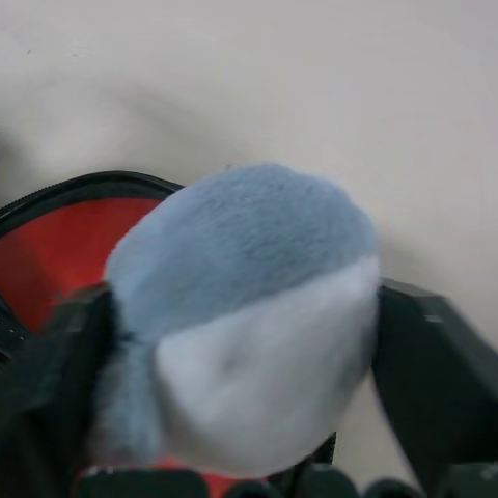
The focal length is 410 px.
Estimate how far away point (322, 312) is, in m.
0.078
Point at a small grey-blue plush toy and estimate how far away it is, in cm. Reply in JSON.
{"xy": [244, 284], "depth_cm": 7.7}
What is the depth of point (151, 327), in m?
0.080
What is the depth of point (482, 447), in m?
0.064
